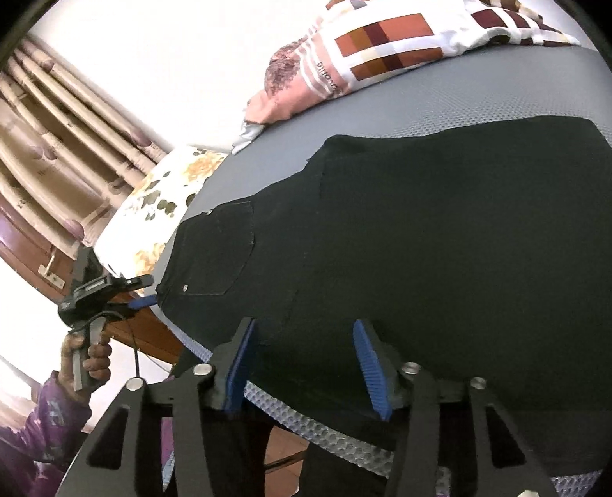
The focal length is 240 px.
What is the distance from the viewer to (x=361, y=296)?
135 mm

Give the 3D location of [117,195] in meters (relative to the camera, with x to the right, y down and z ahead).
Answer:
(-0.883, -0.261, 0.849)

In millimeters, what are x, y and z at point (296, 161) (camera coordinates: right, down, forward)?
(-15, -133, 348)

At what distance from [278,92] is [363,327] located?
54.1 centimetres

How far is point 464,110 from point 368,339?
0.817ft

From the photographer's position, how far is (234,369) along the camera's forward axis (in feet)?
0.243

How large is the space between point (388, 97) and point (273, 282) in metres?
0.315

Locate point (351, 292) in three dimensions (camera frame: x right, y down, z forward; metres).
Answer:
(0.027, 0.026, 0.140)

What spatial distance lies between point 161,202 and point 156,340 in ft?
2.862

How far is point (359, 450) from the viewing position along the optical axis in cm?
8.9

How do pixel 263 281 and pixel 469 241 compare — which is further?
pixel 263 281

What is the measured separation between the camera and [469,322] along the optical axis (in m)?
0.089

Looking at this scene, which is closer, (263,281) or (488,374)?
(488,374)

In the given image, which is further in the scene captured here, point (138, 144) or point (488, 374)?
point (138, 144)

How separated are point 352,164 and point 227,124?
2.761 ft

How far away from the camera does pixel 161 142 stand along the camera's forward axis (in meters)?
1.024

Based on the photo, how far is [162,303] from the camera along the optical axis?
31.0 centimetres

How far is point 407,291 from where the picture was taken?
0.118m

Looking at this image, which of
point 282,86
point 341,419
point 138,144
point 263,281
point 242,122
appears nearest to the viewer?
point 341,419

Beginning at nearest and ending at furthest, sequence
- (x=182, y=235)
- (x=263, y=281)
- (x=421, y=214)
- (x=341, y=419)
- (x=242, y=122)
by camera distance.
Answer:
(x=341, y=419) < (x=421, y=214) < (x=263, y=281) < (x=182, y=235) < (x=242, y=122)

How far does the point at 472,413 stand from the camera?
4.5 centimetres

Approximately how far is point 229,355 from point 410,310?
89mm

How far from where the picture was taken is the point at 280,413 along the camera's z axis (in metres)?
0.132
